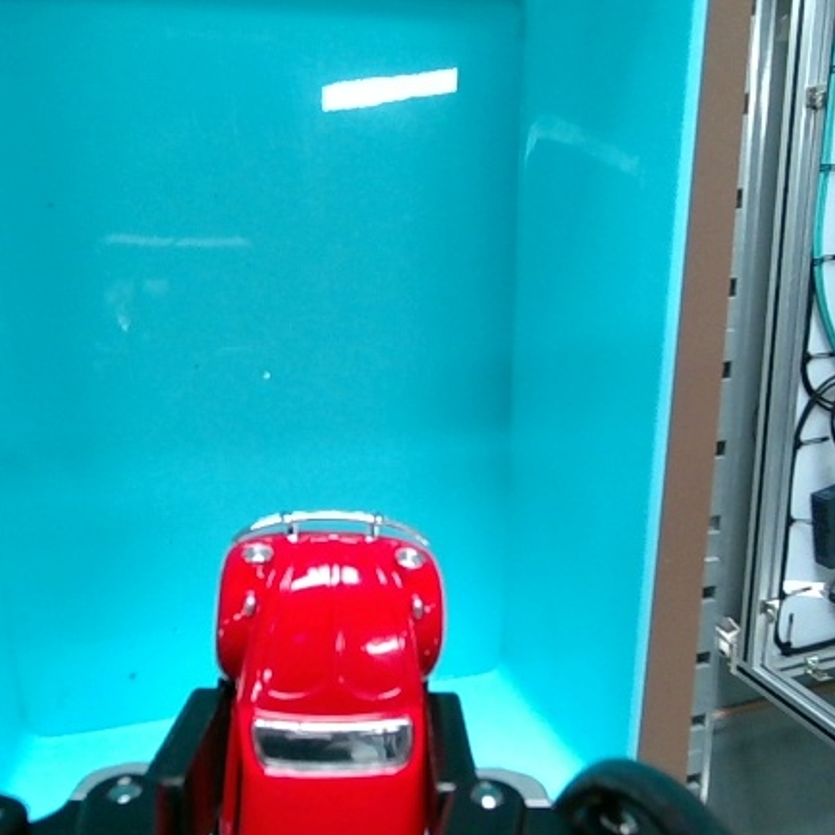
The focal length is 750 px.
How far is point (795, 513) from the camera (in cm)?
76.3
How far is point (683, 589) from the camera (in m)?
0.379
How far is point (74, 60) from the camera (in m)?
0.254
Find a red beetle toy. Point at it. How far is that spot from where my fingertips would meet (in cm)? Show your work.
Where the fingertips would meet: pixel (327, 731), depth ≈ 16.4 cm
Red beetle toy: pixel (330, 612), depth ≈ 14.4 cm
Ahead = object depth - fingertip depth = 14.4 - 16.4 = -2.0 cm
Right of the fingertips ≈ 0.2 cm
Down from the fingertips ≈ -3.0 cm
Distance = sqrt(ahead^2 + right^2 + down^2) = sqrt((-2.0)^2 + 0.2^2 + (-3.0)^2) = 3.6 cm
